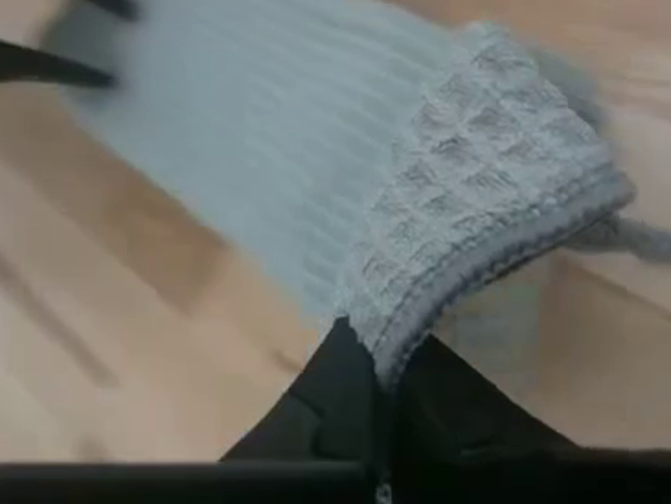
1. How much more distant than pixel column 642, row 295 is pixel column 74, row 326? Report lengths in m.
0.12 m
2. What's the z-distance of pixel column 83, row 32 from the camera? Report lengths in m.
0.29 m
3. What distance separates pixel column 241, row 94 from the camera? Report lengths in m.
0.23 m
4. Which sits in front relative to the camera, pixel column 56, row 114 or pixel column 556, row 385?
pixel column 556, row 385
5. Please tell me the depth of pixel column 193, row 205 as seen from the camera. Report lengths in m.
0.24 m
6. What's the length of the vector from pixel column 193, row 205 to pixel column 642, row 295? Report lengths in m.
0.16 m
